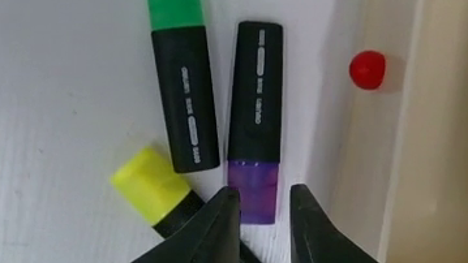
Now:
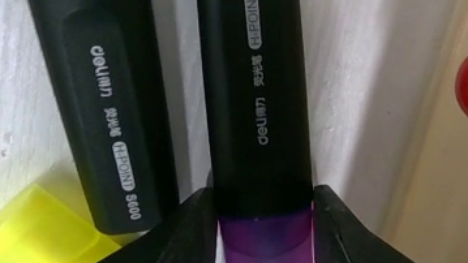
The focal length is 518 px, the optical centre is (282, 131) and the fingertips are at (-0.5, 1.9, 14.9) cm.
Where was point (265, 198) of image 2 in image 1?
[257, 152]
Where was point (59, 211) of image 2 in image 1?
[156, 159]
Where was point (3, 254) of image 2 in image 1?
[125, 180]
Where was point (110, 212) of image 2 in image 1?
[183, 158]
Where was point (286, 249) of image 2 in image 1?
[268, 184]
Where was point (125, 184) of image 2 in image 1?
[193, 141]
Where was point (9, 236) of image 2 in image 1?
[130, 170]
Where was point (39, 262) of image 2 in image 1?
[144, 185]
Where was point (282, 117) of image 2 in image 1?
[269, 110]
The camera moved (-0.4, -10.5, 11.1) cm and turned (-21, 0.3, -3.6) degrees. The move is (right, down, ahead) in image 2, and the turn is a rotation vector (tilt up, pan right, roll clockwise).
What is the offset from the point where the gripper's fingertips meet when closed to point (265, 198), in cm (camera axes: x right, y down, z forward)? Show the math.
In image 1: (257, 152)
Lens distortion: small
With the camera's turn undone = (257, 152) rotated by (21, -0.3, 3.6) degrees = (258, -46)
Parallax in y = -46 - 198 = -244 px
Pixels from centre = -46 - 131 = -177 px
Depth = (focal length * move down - pixels from centre * move ahead) / parallax = (518 * (-10.5) - (-177) * 11.1) / (-244) = (-5439 - (-1964.7)) / (-244) = -3474.3 / (-244) = 14.2 cm
Right of the camera = (x - centre x) * depth / focal length = (265 - 282) * 14.2 / 518 = -0.5 cm
Down from the camera = (y - centre y) * depth / focal length = (198 - 131) * 14.2 / 518 = 1.8 cm
Offset = (right, down, depth) - fingertips = (-0.5, 1.8, 14.2) - (-0.5, 1.9, 14.9) = (0.0, -0.1, -0.7) cm
Would closing now pinch that exact spot? yes
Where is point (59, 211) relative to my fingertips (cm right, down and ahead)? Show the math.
In image 1: (156, 159)
Lens distortion: small
With the camera's turn undone = (156, 159) rotated by (21, -0.3, 3.6) degrees = (151, -45)
Parallax in y = -45 - 211 = -256 px
Pixels from centre = -45 - 131 = -176 px
Depth = (focal length * move down - pixels from centre * move ahead) / parallax = (518 * (-10.5) - (-176) * 11.1) / (-256) = (-5439 - (-1953.6)) / (-256) = -3485.4 / (-256) = 13.6 cm
Right of the camera = (x - centre x) * depth / focal length = (59 - 282) * 13.6 / 518 = -5.9 cm
Down from the camera = (y - centre y) * depth / focal length = (211 - 131) * 13.6 / 518 = 2.1 cm
Offset = (right, down, depth) - fingertips = (-5.9, 2.1, 13.6) - (-0.5, 1.9, 14.9) = (-5.4, 0.2, -1.3) cm
Would closing now pinch that exact spot? no
